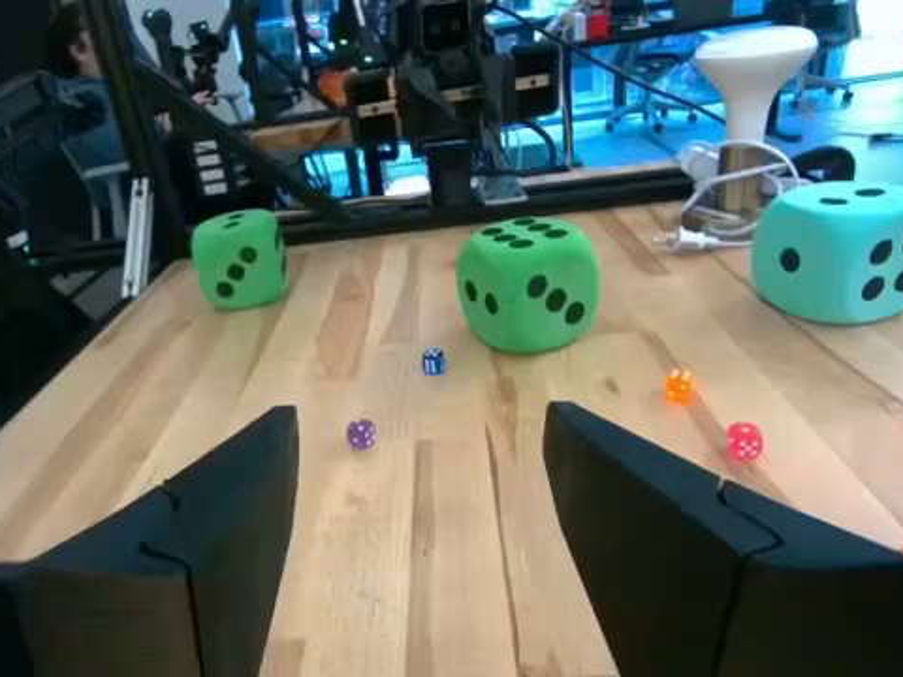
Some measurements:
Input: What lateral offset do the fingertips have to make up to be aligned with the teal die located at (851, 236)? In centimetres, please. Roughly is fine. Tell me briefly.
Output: Just about 29 centimeters to the right.
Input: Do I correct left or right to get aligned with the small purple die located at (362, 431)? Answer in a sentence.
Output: That's left.
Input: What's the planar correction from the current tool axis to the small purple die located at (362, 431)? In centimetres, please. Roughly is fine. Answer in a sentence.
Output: You'd move 2 centimeters to the left and 13 centimeters down.
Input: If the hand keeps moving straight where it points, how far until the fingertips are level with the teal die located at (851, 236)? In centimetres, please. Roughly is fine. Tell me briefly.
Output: Roughly 29 centimeters.
